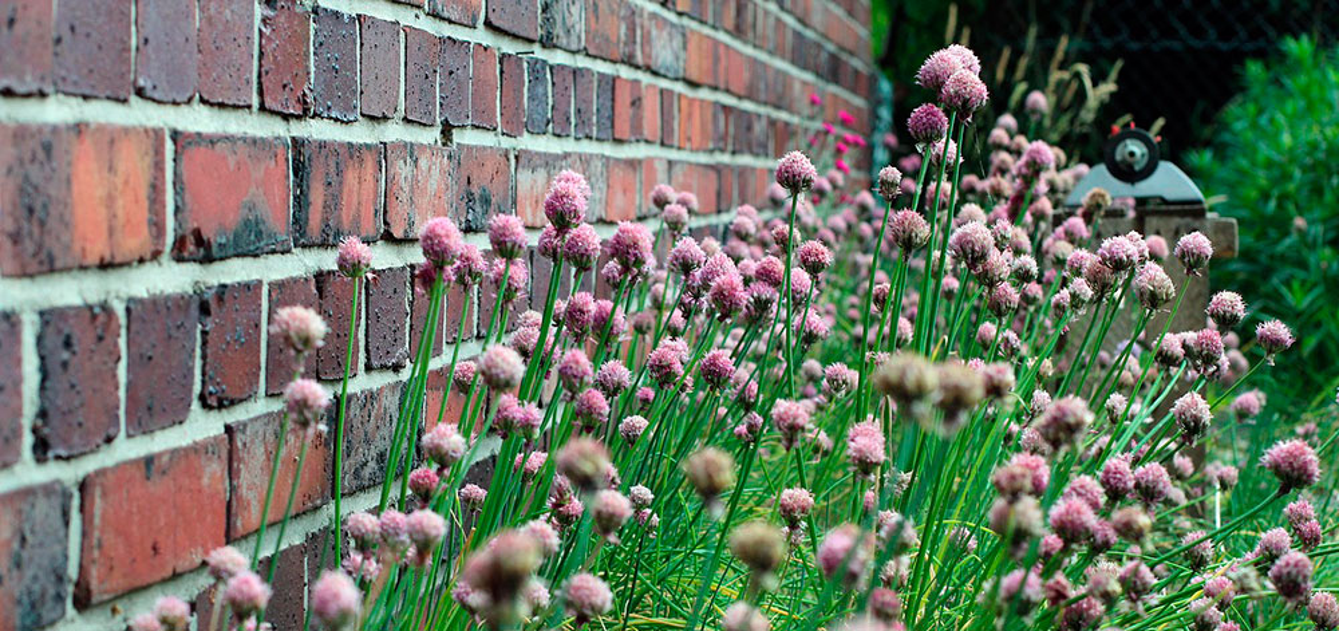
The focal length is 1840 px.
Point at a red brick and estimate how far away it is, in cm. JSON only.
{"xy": [151, 519], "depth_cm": 97.5}
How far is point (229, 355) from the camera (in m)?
1.033
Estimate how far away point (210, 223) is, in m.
1.013
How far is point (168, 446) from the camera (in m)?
0.987
